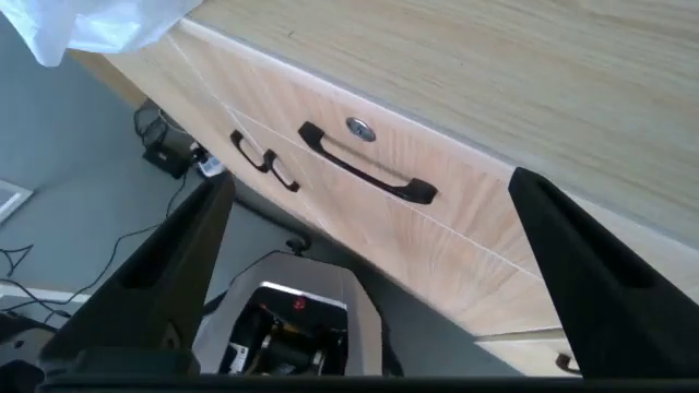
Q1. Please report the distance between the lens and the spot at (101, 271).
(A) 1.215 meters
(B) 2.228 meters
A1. (A) 1.215 meters

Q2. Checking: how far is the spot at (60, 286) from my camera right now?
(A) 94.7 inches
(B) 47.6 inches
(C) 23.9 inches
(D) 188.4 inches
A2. (B) 47.6 inches

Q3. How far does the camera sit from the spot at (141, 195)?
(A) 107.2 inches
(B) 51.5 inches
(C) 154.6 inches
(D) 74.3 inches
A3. (B) 51.5 inches

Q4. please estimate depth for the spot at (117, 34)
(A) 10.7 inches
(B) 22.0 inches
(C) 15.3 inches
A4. (A) 10.7 inches

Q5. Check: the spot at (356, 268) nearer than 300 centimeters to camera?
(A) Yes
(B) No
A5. (A) Yes

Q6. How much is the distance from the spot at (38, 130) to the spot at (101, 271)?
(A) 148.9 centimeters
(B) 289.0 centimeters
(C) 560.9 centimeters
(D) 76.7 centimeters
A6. (D) 76.7 centimeters

